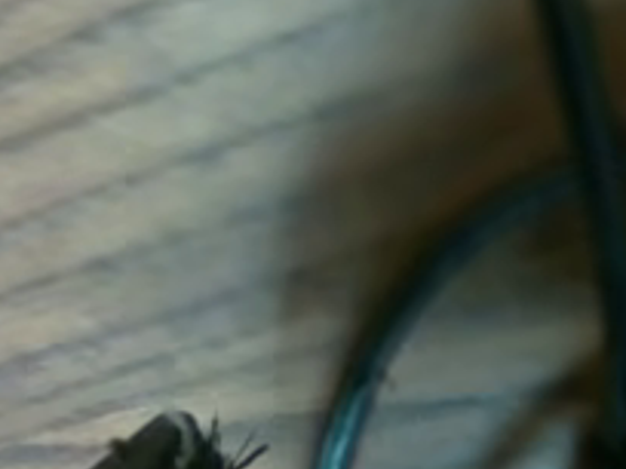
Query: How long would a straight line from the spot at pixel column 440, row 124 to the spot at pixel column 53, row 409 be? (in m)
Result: They're about 0.062 m apart.
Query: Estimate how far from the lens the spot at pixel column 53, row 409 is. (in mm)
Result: Approximately 137 mm.
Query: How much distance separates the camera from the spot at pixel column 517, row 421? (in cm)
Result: Around 11.9 cm.
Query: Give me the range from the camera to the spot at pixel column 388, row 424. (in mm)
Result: 124 mm, roughly.
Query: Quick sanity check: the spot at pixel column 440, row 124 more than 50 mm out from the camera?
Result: Yes.
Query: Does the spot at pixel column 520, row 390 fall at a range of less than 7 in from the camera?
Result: Yes.
